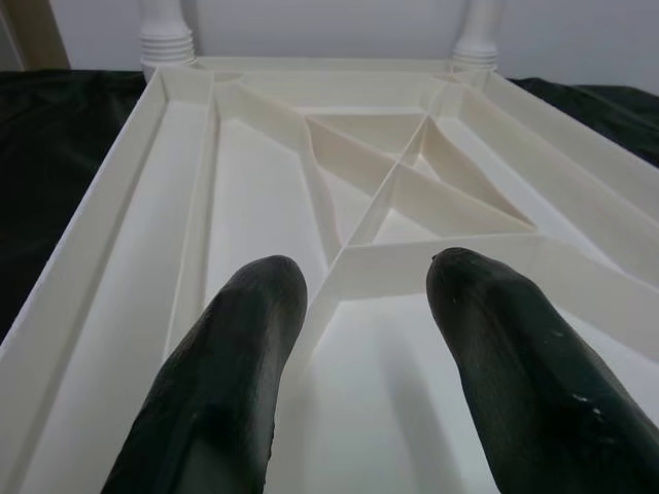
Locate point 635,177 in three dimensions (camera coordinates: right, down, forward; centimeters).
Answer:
(17.3, -3.9, 23.6)

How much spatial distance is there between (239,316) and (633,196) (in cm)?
25.0

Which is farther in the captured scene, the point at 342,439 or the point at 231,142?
the point at 231,142

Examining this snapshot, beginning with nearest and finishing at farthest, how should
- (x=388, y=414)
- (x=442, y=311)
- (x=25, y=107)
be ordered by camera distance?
(x=442, y=311) → (x=388, y=414) → (x=25, y=107)

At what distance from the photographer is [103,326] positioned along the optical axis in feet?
0.491

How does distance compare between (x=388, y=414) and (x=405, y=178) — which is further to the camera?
(x=405, y=178)

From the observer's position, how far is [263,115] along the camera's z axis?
29.0 centimetres

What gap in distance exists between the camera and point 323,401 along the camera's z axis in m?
0.133

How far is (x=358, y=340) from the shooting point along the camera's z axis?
0.506 ft

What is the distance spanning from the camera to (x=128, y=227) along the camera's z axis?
0.645 ft

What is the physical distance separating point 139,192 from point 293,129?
4.20 inches

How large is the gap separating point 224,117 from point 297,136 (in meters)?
0.069

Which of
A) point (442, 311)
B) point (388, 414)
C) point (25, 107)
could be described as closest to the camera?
point (442, 311)

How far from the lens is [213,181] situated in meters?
0.234

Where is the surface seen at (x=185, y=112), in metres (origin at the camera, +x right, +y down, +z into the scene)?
(-0.114, -0.102, 0.317)

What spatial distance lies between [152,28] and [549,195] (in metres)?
0.342

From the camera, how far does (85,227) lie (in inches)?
6.58

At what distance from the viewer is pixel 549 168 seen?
26.9 centimetres

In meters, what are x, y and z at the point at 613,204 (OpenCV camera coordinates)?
(0.154, -0.023, 0.228)

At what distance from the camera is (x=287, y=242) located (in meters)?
0.207

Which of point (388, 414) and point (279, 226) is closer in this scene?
point (388, 414)

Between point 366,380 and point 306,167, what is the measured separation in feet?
0.524

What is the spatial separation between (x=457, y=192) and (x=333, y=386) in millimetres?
128
